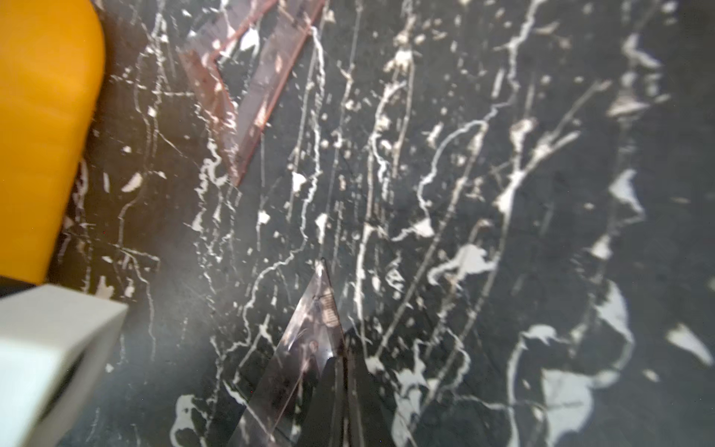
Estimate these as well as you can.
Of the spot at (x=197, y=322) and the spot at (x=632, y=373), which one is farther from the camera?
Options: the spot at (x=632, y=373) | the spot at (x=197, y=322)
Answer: the spot at (x=197, y=322)
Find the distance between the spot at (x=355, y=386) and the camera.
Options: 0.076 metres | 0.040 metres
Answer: 0.076 metres
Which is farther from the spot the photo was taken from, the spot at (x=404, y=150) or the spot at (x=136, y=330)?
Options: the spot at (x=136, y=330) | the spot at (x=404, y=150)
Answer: the spot at (x=136, y=330)
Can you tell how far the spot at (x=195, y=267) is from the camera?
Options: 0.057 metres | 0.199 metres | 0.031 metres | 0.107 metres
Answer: 0.107 metres
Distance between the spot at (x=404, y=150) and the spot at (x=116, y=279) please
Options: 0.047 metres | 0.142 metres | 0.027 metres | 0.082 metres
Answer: 0.142 metres
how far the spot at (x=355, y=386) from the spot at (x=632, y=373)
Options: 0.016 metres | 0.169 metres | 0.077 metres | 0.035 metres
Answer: 0.077 metres
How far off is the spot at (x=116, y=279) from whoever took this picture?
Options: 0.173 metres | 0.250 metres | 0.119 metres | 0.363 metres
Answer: 0.119 metres
